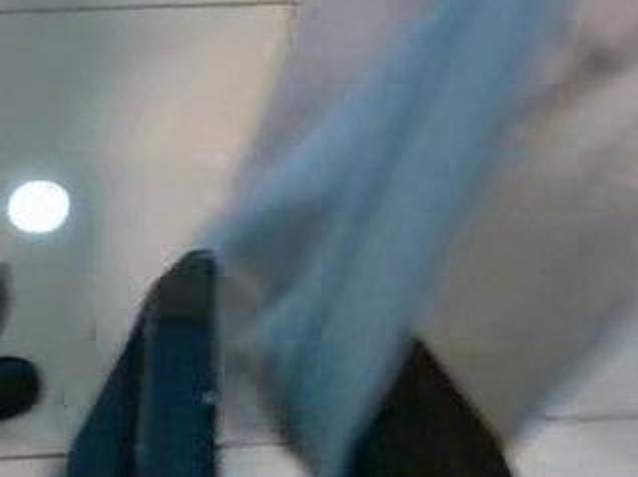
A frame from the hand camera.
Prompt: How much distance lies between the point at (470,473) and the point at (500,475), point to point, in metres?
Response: 0.003 m

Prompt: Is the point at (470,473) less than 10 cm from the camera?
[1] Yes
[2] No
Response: [1]

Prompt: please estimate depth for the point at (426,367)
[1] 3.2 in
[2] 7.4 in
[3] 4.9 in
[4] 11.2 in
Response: [1]

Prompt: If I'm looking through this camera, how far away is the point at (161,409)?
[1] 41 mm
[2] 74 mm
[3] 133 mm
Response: [2]

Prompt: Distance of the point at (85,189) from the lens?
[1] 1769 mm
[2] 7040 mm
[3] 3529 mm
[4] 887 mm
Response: [4]

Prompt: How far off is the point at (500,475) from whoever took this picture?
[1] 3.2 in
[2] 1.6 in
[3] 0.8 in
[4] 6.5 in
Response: [1]

